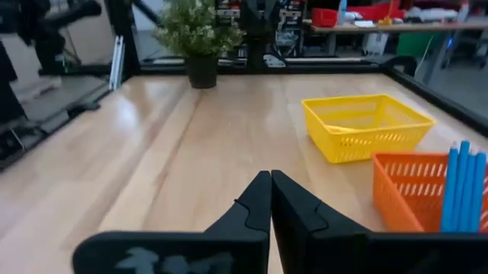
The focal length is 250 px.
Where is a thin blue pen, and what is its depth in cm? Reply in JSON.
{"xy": [465, 144], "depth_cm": 25.5}
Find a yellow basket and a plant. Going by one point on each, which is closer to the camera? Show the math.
Yellow basket: pixel (392, 132), depth: about 31.6 cm
Plant: pixel (188, 33), depth: about 51.2 cm
Compare the depths: 31.6 < 51.2
Closer: yellow basket
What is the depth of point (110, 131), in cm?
43.0
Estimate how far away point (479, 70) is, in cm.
351.0
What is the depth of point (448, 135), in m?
0.407
